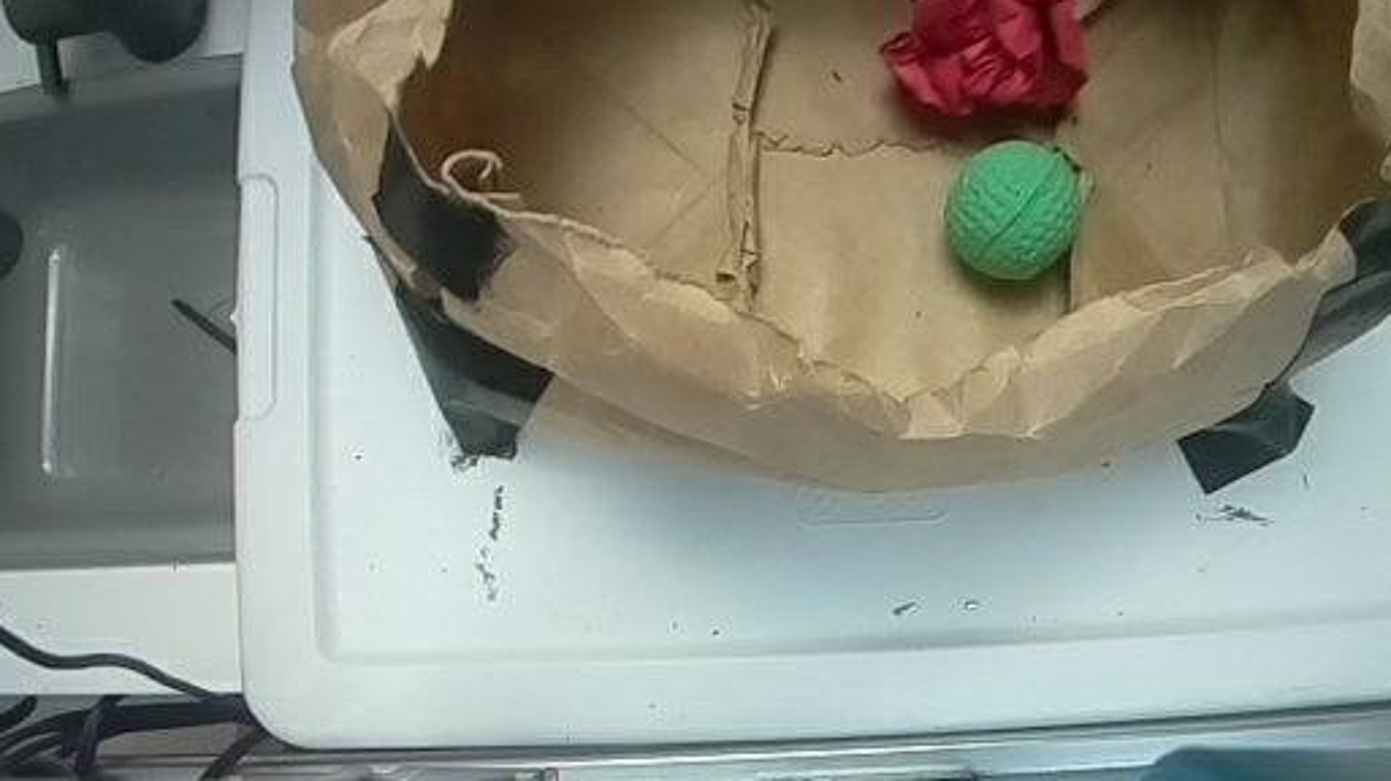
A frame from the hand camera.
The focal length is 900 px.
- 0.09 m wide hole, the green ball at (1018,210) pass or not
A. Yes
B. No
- A
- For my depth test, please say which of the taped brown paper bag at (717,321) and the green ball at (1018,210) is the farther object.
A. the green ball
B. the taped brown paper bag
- A
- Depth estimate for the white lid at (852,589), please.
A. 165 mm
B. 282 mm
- B
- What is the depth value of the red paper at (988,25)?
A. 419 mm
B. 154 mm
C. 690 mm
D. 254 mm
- D
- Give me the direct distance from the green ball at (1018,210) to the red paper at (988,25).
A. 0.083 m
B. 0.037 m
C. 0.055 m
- C
